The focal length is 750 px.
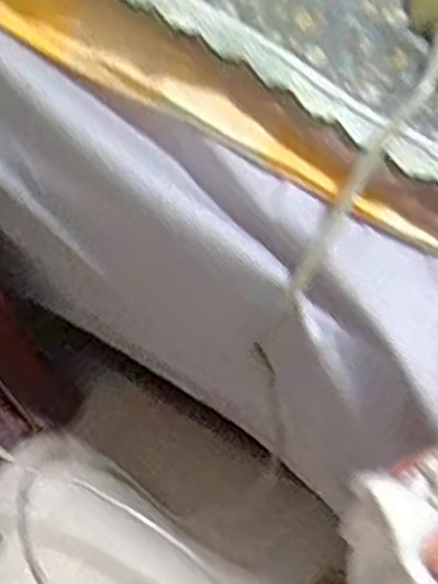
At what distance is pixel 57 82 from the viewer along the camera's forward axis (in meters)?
0.51

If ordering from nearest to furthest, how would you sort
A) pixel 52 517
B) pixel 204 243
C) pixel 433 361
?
pixel 433 361 < pixel 204 243 < pixel 52 517

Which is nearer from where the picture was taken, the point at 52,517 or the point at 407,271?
the point at 407,271

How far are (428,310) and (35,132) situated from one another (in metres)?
0.29

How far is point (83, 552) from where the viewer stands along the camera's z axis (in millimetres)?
845

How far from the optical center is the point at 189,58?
1.532ft

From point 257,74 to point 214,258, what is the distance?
118 mm

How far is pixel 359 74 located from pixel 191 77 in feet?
0.34

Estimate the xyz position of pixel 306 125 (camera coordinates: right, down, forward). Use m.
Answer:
(0.052, -0.097, 0.440)

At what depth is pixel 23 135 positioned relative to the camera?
0.53 metres

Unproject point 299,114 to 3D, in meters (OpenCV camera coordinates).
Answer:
(0.047, -0.104, 0.439)

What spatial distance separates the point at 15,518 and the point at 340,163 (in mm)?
616

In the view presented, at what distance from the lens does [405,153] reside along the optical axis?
42.4cm

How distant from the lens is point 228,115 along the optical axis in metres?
0.46

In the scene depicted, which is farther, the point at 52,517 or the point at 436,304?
the point at 52,517

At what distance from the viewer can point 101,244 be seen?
0.56m

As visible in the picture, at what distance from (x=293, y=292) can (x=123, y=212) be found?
136mm

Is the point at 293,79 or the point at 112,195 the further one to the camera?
the point at 112,195

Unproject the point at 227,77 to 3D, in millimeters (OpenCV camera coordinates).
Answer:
(6, -129, 453)

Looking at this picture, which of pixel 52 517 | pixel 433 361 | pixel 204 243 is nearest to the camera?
pixel 433 361

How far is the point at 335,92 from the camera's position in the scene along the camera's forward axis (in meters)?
0.43

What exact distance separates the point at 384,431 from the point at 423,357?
0.06 m

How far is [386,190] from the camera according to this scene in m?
0.43
